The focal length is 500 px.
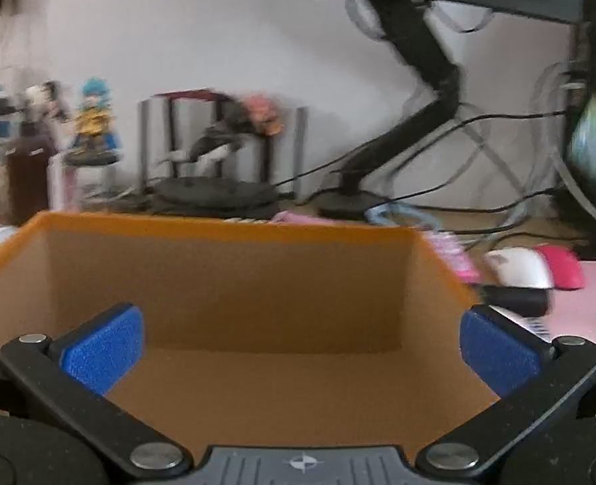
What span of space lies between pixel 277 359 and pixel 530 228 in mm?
553

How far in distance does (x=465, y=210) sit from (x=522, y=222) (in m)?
0.103

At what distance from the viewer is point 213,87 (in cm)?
77.5

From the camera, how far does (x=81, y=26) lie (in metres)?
0.735

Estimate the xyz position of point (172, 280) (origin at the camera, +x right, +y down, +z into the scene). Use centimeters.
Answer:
(-9.3, 3.0, 36.3)

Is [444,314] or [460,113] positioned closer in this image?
[444,314]

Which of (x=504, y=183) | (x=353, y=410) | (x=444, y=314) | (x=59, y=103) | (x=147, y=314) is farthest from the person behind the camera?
(x=504, y=183)

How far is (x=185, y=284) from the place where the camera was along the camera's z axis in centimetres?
36.4

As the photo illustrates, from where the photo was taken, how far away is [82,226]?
0.342m

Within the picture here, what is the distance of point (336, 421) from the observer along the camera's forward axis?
1.069 feet

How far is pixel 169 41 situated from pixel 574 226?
2.465ft

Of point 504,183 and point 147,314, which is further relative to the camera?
point 504,183

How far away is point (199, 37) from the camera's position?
746 mm

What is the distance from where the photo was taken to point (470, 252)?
2.158 feet

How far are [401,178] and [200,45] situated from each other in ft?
1.318

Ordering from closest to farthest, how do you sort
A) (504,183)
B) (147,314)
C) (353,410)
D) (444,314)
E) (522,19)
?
(444,314)
(353,410)
(147,314)
(522,19)
(504,183)

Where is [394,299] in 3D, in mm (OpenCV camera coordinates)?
(74, 45, 381)

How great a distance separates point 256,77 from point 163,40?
0.555 feet

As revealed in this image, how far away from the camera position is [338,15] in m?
0.733

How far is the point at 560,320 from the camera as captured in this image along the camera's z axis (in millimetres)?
467

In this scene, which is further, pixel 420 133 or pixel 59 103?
pixel 420 133

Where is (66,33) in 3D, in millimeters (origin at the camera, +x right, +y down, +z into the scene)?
(-405, -351, 738)

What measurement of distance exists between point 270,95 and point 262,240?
484 mm
